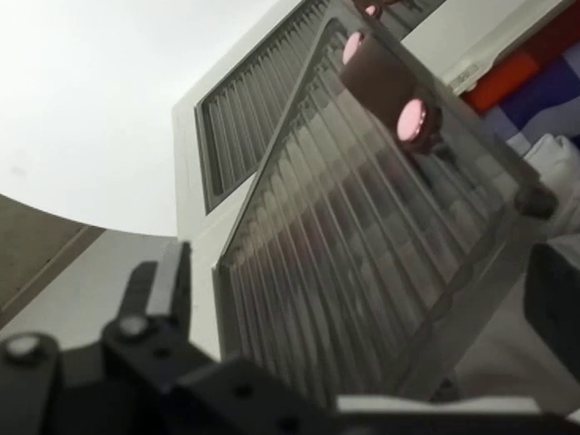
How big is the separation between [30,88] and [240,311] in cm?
43.5

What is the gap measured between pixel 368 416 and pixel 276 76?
46.2 cm

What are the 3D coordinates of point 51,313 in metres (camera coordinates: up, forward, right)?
(-0.229, 1.418, -0.567)

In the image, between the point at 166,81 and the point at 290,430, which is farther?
the point at 166,81

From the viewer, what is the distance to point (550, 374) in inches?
14.41

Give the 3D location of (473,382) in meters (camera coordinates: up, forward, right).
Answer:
(-0.102, 0.392, 0.113)

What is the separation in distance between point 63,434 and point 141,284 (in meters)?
0.04

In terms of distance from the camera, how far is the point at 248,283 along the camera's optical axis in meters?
0.34

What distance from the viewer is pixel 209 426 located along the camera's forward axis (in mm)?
91

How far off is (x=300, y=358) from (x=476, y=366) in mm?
179

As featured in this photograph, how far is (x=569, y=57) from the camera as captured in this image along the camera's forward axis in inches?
14.40

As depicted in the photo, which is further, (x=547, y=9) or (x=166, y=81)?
(x=166, y=81)

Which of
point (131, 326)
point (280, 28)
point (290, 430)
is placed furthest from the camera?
point (280, 28)

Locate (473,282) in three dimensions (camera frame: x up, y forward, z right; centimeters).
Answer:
(-1.8, 17.3, 5.0)

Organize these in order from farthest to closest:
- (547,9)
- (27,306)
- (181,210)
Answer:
(27,306), (181,210), (547,9)

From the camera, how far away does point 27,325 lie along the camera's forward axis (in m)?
1.49

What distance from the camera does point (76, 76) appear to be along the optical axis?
0.64m

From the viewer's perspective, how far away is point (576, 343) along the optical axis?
14.4 cm

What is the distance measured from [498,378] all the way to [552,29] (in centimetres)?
20.8

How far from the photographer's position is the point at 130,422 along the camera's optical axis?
0.12 meters

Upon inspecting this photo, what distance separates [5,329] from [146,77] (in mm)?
1180

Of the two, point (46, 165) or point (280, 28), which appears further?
point (46, 165)

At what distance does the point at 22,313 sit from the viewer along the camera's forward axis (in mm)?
1558
